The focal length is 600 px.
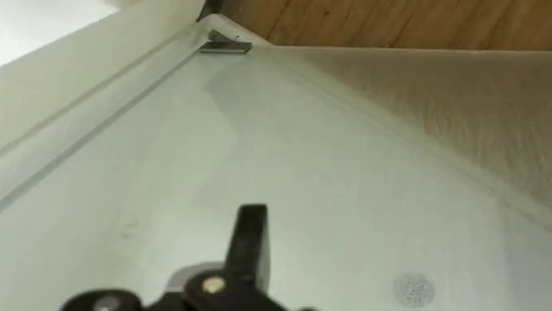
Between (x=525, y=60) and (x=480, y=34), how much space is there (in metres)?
0.124

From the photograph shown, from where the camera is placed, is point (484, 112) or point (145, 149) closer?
point (145, 149)

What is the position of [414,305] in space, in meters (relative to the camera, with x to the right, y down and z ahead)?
(0.110, 0.120, 0.469)

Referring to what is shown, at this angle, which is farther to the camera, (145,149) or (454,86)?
(454,86)

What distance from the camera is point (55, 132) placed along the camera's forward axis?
524mm

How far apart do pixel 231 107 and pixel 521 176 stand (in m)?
0.331

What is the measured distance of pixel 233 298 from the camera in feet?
0.367

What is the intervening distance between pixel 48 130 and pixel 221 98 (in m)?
0.205

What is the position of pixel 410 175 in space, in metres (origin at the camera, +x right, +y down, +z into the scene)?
(0.140, 0.020, 0.616)

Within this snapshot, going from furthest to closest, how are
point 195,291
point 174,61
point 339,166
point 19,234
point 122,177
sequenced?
point 174,61, point 339,166, point 122,177, point 19,234, point 195,291

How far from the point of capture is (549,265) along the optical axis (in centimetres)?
54.6

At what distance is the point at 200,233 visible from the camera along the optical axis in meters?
0.485

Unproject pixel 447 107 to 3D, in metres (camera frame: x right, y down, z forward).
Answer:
(0.218, -0.060, 0.750)

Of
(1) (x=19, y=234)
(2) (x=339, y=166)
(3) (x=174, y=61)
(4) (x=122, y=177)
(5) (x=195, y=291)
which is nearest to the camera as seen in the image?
(5) (x=195, y=291)

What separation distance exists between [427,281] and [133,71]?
0.358 m

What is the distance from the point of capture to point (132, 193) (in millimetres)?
510

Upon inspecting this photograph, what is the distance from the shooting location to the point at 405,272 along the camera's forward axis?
497mm

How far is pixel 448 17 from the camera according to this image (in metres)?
0.857

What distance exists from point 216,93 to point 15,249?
30.0cm

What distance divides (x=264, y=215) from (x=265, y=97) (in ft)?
1.800

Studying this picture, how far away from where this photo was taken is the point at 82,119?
0.556 meters

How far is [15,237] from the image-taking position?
0.443m

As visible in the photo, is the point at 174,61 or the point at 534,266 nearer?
the point at 534,266
